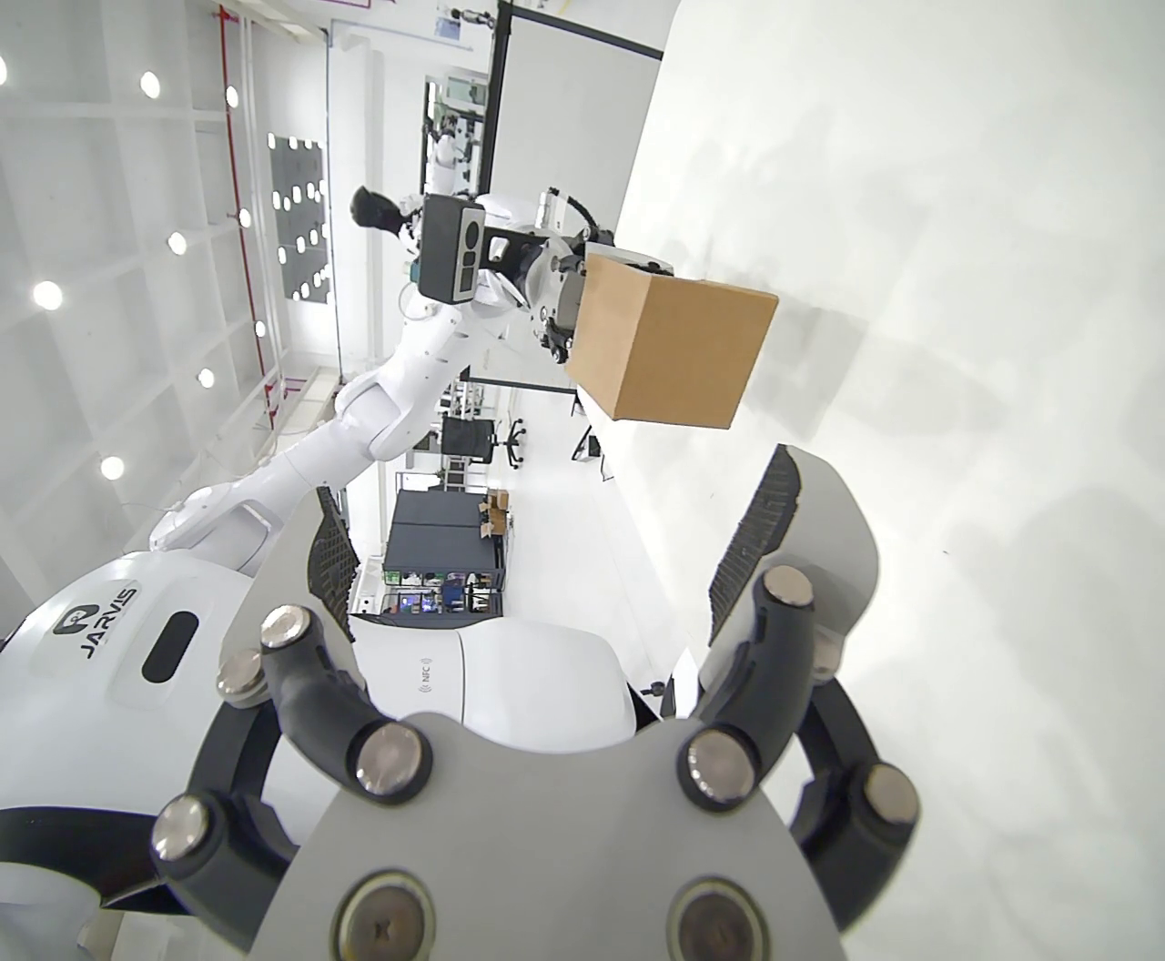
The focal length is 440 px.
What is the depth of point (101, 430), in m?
3.543
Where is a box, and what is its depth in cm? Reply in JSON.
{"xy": [661, 348], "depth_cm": 23.8}
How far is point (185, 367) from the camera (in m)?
4.387
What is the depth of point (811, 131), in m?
0.307
